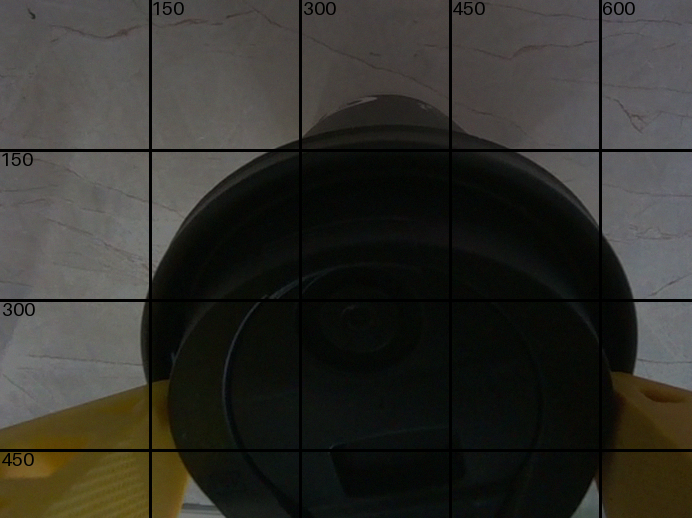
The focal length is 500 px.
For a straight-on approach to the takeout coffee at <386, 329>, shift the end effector 0 cm left and 2 cm up.
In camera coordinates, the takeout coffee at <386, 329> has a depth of 8 cm.
